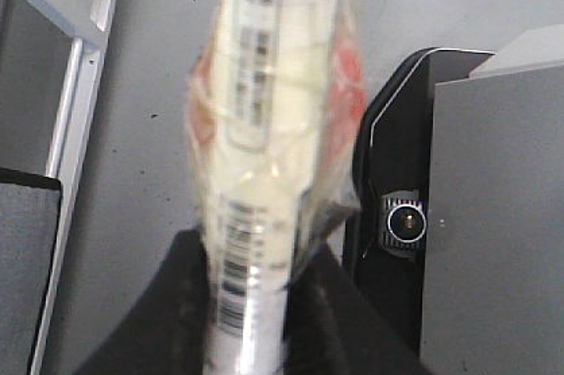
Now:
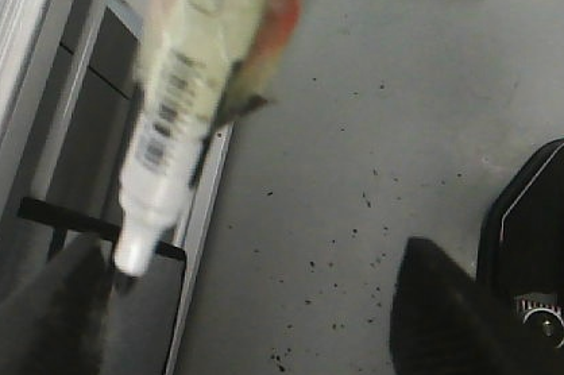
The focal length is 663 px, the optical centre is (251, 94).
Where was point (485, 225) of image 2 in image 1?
[357, 133]
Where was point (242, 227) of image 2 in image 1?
[126, 149]
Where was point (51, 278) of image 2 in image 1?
on the gripper
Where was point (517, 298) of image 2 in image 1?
[384, 197]
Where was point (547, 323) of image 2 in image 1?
[409, 217]
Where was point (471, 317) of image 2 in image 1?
on the gripper
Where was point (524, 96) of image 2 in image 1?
[393, 9]
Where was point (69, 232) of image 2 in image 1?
out of view
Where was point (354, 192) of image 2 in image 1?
hidden
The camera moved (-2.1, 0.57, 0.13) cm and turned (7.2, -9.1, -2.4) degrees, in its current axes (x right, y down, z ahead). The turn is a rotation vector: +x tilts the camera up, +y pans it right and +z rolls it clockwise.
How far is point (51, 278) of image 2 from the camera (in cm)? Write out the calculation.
In image 1: it moves with the camera, so can't triangulate
Estimated depth ≈ 9.3 cm
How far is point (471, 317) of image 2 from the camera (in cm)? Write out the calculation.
In image 1: it moves with the camera, so can't triangulate
Estimated depth ≈ 8.7 cm
